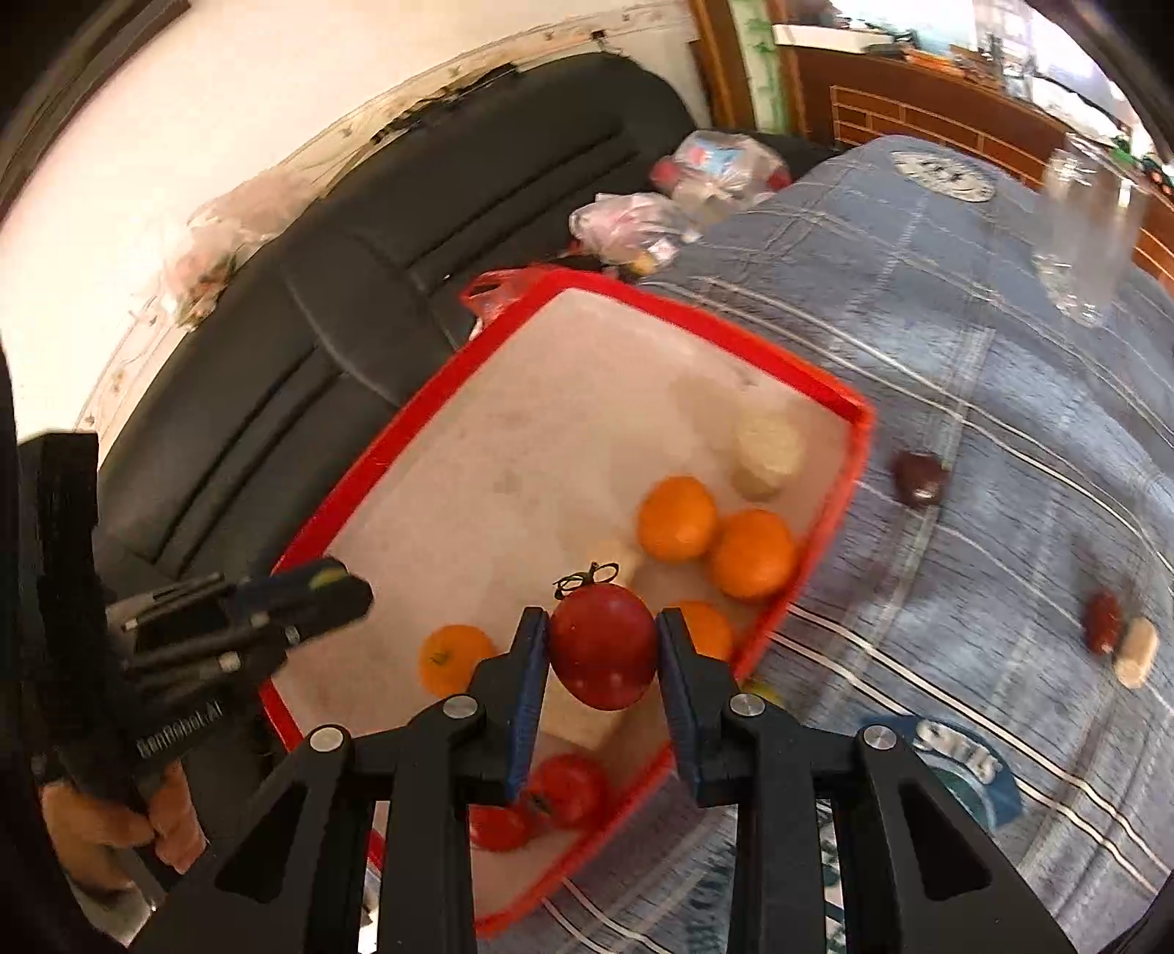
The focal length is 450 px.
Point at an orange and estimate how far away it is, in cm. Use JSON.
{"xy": [679, 511], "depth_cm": 17.1}
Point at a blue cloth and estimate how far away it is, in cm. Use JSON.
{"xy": [939, 621], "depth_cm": 14.9}
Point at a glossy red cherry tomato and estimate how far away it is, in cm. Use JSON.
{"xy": [601, 643], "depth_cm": 10.7}
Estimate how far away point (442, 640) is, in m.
0.168
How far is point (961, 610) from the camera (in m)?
0.147
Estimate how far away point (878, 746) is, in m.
0.061
